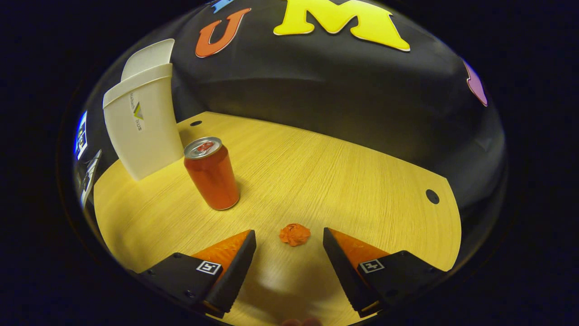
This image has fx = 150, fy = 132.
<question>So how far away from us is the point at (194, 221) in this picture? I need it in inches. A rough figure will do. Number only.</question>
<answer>7</answer>
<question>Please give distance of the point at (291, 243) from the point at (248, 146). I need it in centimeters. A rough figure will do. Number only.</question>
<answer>29</answer>
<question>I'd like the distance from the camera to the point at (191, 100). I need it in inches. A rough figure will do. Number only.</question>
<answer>18</answer>
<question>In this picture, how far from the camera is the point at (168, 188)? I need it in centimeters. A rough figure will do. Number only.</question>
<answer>23</answer>
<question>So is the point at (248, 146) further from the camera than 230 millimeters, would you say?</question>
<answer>yes</answer>
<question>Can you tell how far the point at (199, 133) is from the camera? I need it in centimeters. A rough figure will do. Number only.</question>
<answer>43</answer>
